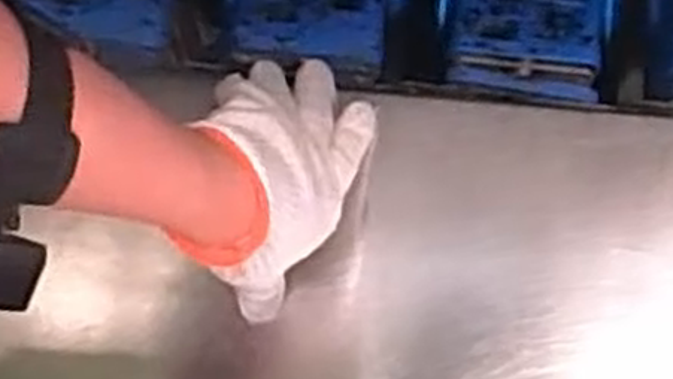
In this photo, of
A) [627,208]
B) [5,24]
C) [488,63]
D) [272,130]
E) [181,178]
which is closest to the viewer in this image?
[5,24]

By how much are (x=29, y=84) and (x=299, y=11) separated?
329 mm

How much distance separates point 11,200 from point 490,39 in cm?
36.4

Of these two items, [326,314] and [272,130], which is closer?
[272,130]

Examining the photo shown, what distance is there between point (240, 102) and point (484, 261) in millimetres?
168

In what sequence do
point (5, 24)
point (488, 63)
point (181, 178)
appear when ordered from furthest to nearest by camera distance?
1. point (488, 63)
2. point (181, 178)
3. point (5, 24)

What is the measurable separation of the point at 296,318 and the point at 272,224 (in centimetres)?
12.5

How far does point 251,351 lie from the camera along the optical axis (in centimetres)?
64.2

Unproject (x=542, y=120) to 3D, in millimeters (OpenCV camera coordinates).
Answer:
(122, -42, 652)

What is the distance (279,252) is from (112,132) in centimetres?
13.4

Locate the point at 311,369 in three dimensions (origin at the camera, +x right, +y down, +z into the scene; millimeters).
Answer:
(-15, 103, 632)

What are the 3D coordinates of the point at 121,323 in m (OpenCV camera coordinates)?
(-0.122, 0.077, 0.651)

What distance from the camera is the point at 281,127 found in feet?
1.896

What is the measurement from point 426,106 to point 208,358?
0.641 feet

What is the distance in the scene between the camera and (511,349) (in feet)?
2.015

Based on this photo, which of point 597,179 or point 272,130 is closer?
point 272,130

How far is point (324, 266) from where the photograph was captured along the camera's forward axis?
64.7cm

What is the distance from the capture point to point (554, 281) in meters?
0.625

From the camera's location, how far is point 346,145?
640mm

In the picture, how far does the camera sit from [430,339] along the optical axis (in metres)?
0.626

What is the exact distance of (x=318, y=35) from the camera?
2.361ft

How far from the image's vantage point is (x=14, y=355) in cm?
64.4

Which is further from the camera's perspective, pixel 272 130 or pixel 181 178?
pixel 272 130
